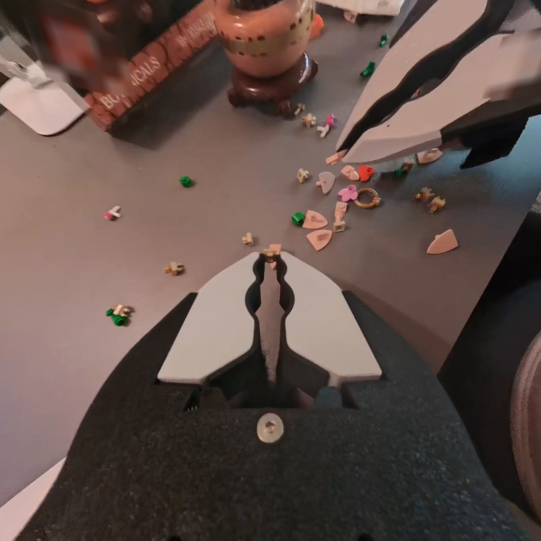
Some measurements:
[request] Compare the brown box @ 152,73 with pixel 391,196: which one is closer to the camera? Return JSON.
[reply] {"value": "pixel 391,196"}
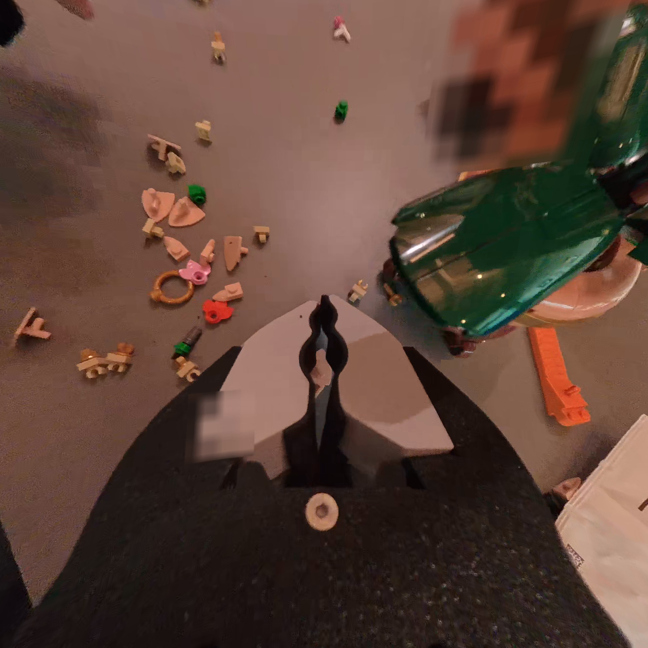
[request] Compare pixel 642,181 with the orange brick separator @ 557,378: which one is closer to the camera? Return JSON.
[reply] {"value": "pixel 642,181"}
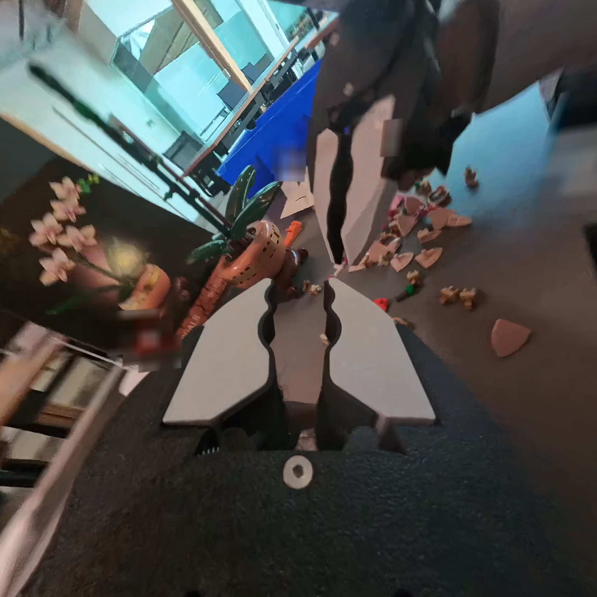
[request] Compare the brick-built pot @ 255,255 with the blue bin @ 278,129: which one is closer to the camera? Return JSON.
[reply] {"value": "brick-built pot"}
